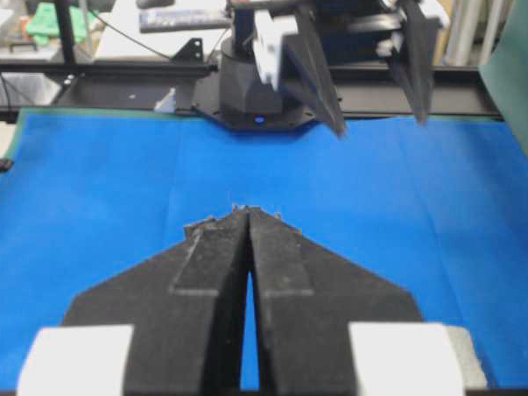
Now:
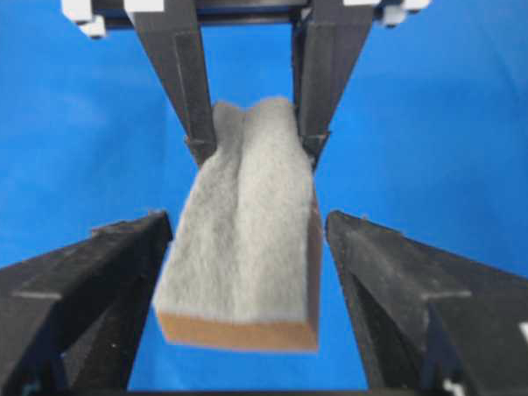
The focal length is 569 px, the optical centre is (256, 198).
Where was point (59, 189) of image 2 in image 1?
[71, 264]
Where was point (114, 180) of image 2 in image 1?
[116, 261]
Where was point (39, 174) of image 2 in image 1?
[55, 252]
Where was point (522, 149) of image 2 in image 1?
[437, 271]
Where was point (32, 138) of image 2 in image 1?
[53, 226]
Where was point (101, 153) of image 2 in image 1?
[108, 242]
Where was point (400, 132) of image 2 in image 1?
[346, 251]
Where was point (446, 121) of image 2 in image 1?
[381, 246]
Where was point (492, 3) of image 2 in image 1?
[422, 172]
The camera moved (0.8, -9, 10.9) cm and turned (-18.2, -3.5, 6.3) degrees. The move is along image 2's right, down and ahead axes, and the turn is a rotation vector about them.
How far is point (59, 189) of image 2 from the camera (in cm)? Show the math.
Match in image 1: (71, 264)
Lens distortion: small
Without the rotation = (71, 264) rotated by (18.2, 3.5, -6.3) degrees = (106, 100)
Shift in y = 100 − 189 = -89 px
Pixels from centre = 100 − 198 = -98 px
Depth = (focal length × move down − pixels from centre × move ahead) / shift = (569 × (-9) − (-98) × 10.9) / (-89) = (-5121 − (-1068.2)) / (-89) = -4052.8 / (-89) = 45.5 cm
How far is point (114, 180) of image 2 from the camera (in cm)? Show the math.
Match in image 1: (116, 261)
Lens distortion: small
Without the rotation = (116, 261) rotated by (18.2, 3.5, -6.3) degrees = (149, 92)
Shift in y = 92 − 180 = -88 px
Pixels from centre = 92 − 198 = -106 px
Depth = (focal length × move down − pixels from centre × move ahead) / shift = (569 × (-9) − (-106) × 10.9) / (-88) = (-5121 − (-1155.4)) / (-88) = -3965.6 / (-88) = 45.1 cm
